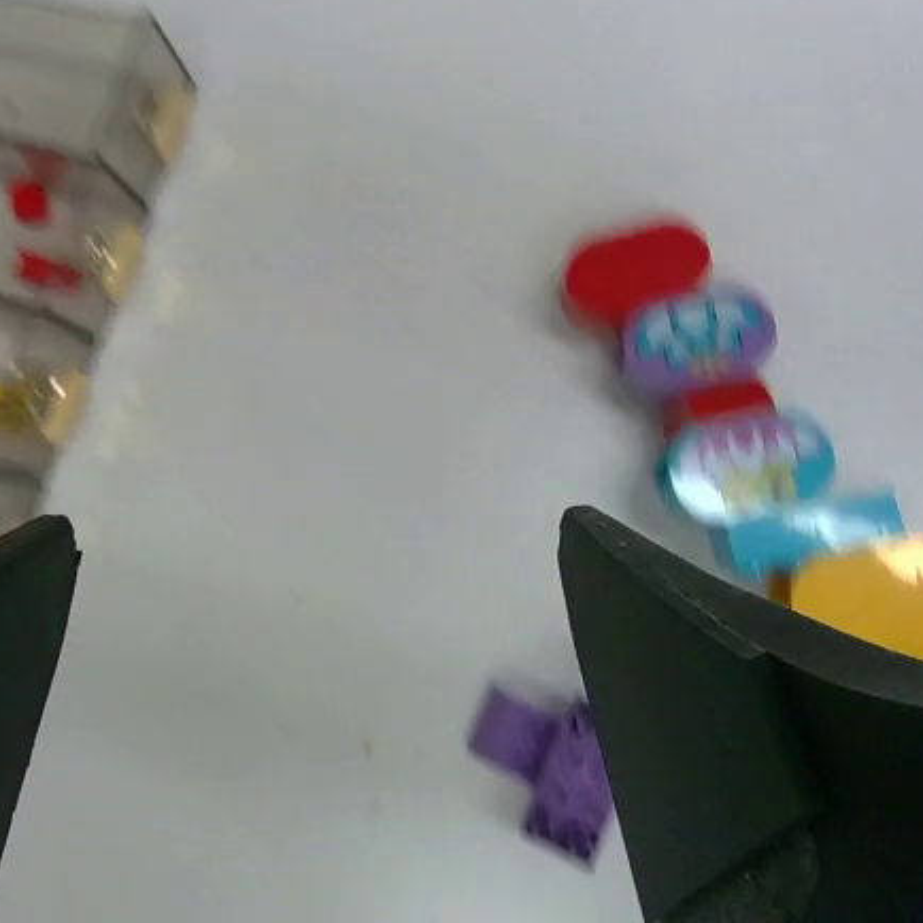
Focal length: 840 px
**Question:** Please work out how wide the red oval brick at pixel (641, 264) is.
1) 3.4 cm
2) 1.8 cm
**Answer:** 1

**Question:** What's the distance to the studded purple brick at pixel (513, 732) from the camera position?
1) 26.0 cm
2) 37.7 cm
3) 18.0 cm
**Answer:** 2

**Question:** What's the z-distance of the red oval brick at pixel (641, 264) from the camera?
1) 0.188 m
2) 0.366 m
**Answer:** 2

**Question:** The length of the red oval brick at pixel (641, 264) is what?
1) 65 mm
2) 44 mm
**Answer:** 1

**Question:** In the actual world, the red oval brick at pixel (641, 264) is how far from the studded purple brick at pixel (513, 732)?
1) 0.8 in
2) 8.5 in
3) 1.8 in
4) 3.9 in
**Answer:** 2

